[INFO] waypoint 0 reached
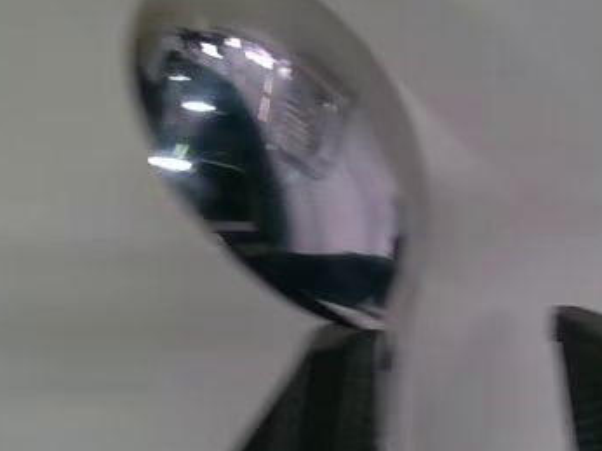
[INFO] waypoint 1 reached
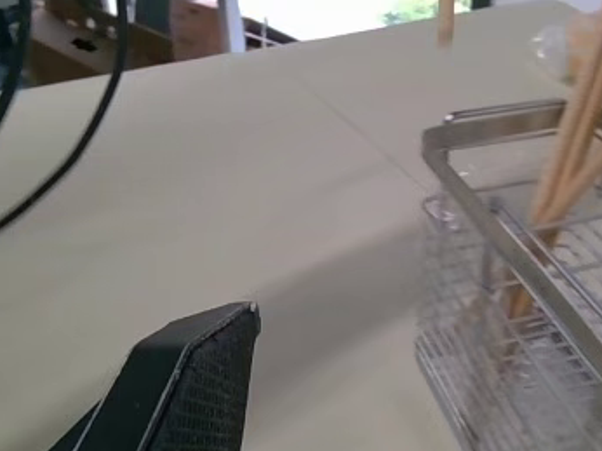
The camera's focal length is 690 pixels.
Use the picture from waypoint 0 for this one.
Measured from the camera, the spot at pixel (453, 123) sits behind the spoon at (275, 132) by 22 mm.
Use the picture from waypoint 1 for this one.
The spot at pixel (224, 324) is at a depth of 89 mm.
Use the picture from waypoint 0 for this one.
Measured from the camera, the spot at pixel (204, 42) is 93 mm away.
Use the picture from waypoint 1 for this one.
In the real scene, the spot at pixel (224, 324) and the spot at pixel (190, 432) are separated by 20 mm, point to point.
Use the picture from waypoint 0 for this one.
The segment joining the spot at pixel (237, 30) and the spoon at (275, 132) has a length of 15 mm.
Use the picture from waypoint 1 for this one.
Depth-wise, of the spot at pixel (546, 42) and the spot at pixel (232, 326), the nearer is the spot at pixel (232, 326).
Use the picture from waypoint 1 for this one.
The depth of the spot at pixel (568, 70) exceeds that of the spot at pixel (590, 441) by 418 mm.
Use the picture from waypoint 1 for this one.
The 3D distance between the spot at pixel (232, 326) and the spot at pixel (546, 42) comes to 633 mm.
